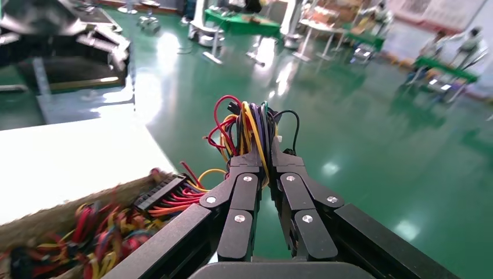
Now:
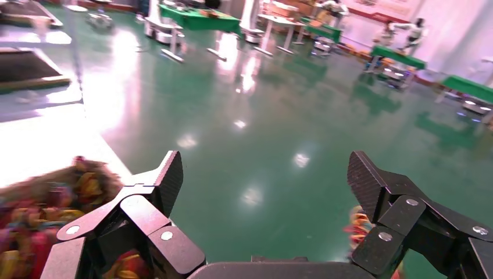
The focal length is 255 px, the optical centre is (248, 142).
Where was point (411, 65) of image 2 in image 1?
[460, 79]
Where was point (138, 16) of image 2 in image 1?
[182, 19]
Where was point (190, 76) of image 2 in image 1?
[228, 79]
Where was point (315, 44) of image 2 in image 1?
[354, 52]
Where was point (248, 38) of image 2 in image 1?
[286, 44]
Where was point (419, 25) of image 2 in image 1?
[474, 35]
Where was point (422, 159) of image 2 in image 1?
[466, 182]
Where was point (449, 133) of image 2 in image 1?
out of view
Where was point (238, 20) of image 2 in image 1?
[279, 26]
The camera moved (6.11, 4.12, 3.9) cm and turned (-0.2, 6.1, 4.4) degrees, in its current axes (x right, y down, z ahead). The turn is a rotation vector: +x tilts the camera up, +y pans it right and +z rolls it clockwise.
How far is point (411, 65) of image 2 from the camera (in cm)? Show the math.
Same point in image 1: (460, 79)
Lens distortion: small
Without the rotation = (460, 79) rotated by (0.2, -6.1, -4.4) degrees = (413, 69)
Disparity in y = 69 - 65 = 4 px, too small to triangulate
Depth ≈ 388.4 cm
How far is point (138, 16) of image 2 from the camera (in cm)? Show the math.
Same point in image 1: (182, 19)
Lens distortion: small
Without the rotation = (182, 19) rotated by (0.2, -6.1, -4.4) degrees = (142, 20)
Disparity in x = 142 - 138 = 4 px, too small to triangulate
Depth ≈ 472.1 cm
